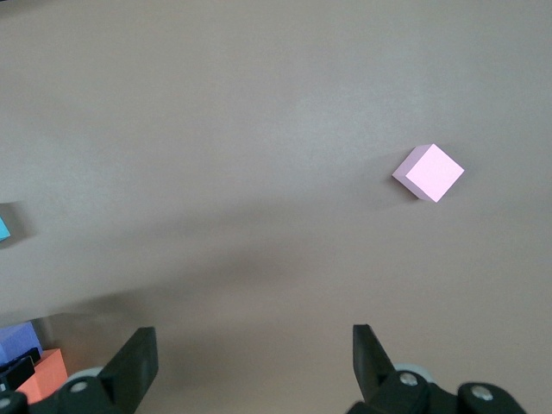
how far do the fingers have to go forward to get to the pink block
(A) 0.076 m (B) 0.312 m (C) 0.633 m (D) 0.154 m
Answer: B
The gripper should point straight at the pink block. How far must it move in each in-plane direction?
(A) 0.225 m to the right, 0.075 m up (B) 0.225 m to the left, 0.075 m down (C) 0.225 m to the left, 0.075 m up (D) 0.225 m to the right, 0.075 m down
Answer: A
